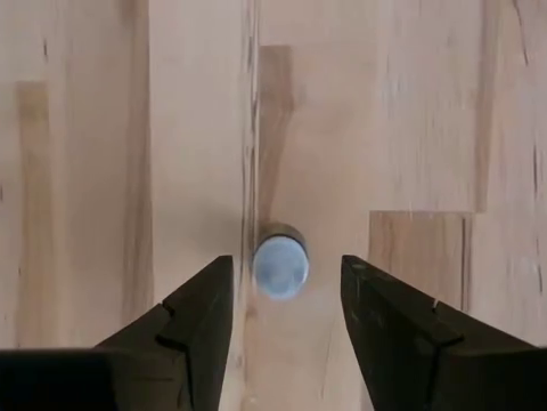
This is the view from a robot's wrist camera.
Q: Tell me how far into the scene the white-capped food coloring bottle located at [280, 263] sits, measured from the camera. Report lengths in m. A rough figure will do.
A: 0.11 m
Q: How far away from the viewer does the surface at [94, 61] sit? Report lengths in m. A rough figure will do.
A: 0.14 m
Q: How far away from the viewer does the surface at [302, 214] sit? Report lengths in m. A rough figure will do.
A: 0.15 m
Q: Give me the range from the camera to the surface at [140, 215]. Report lengths in m. A rough figure will do.
A: 0.15 m
